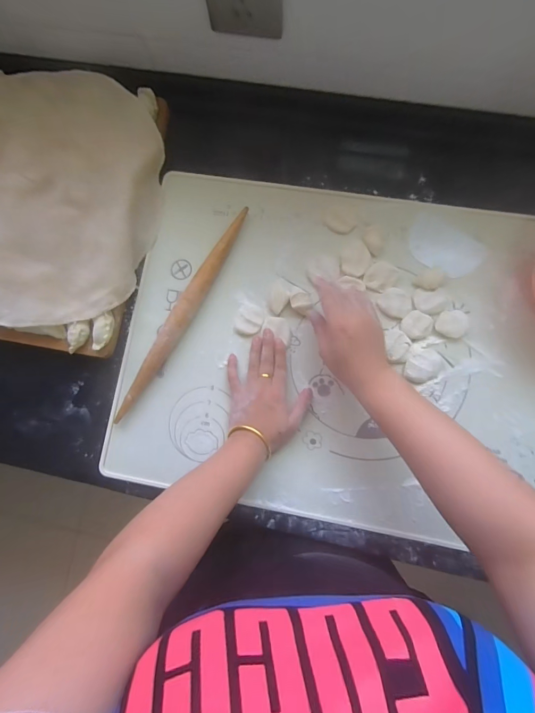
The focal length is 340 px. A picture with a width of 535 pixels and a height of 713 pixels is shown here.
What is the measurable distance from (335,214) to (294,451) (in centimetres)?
32.7

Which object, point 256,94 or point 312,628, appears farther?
point 256,94

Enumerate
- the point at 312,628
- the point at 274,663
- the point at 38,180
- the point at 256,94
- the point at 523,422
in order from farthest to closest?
the point at 256,94 → the point at 38,180 → the point at 523,422 → the point at 312,628 → the point at 274,663

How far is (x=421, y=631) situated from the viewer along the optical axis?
0.653 ft

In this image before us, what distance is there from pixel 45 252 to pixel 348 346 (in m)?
0.423

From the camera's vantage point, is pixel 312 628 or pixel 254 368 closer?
pixel 312 628

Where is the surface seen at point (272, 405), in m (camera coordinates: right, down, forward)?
(0.006, 0.062, 0.433)

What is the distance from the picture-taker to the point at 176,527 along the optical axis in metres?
0.288

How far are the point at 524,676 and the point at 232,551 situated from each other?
332mm

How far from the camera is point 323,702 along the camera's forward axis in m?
0.167

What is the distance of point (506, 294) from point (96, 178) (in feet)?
1.891

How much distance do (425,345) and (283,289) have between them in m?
0.201

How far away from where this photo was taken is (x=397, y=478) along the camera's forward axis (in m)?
0.434

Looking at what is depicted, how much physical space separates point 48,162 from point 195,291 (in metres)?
0.291

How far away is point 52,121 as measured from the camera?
497 mm

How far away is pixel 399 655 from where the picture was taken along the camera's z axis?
18.6 cm

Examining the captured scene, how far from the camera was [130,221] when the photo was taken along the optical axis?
0.471 metres

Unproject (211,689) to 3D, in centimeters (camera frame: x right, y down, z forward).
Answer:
(-2.7, 16.4, 17.0)

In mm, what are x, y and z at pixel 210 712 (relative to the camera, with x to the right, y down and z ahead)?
(-27, 167, 161)

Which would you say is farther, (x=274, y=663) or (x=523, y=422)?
(x=523, y=422)

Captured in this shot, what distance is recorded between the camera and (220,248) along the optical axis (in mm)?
479

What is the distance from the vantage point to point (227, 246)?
481mm

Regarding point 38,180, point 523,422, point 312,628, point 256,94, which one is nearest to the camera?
point 312,628
